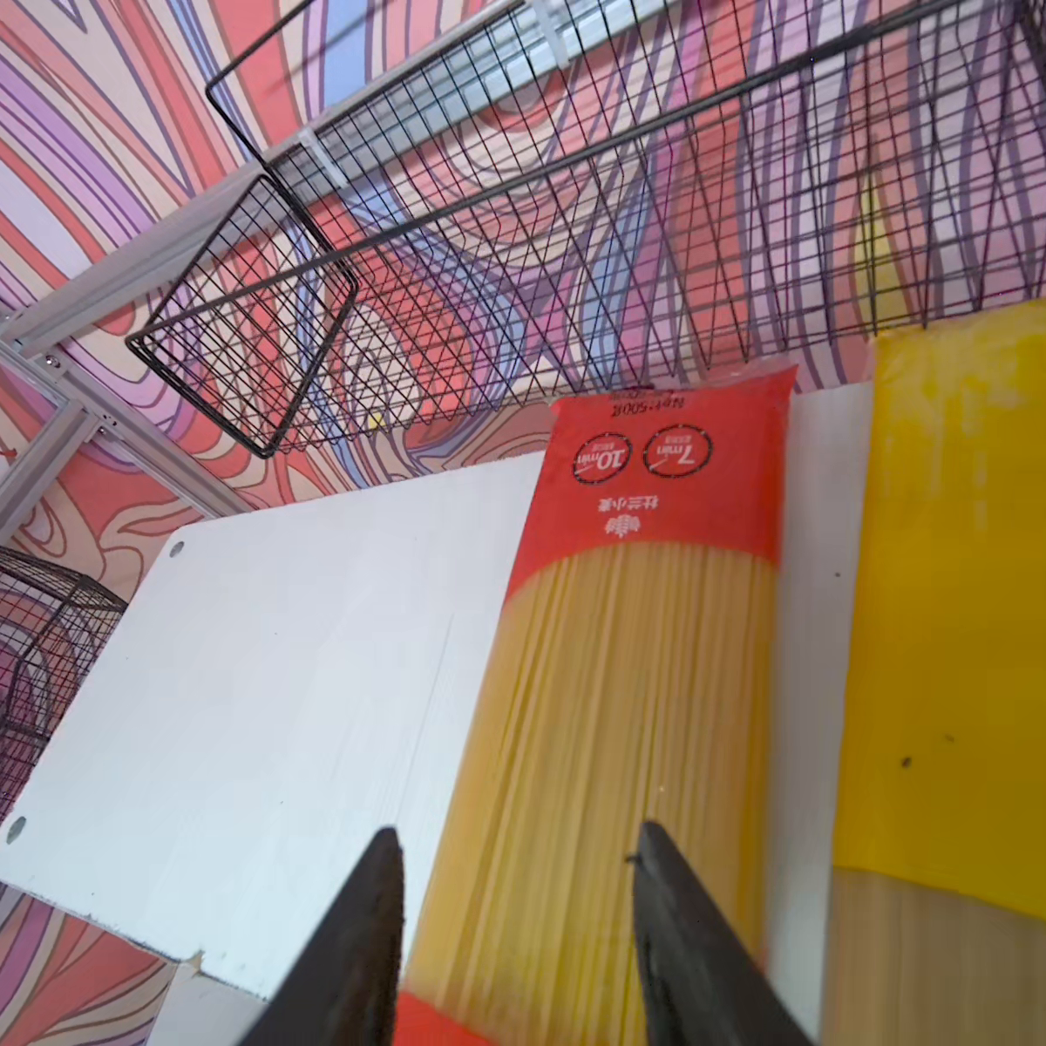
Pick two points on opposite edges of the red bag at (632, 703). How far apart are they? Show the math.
Real size ≈ 7.7 cm
Edges: (488, 667), (769, 738)
Size in pixels = √((769 − 488)² + (738 − 667)²) = 290 px
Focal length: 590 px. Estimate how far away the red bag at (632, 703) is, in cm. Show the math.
Distance = focal length × real size / size in pixels = 590 × 7.7 / 290 = 15.7 cm
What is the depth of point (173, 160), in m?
0.427
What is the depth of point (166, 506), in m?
0.736
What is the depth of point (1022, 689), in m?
0.109
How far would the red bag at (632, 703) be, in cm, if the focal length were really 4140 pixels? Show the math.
Distance = focal length × real size / size in pixels = 4140 × 7.7 / 290 = 109.9 cm
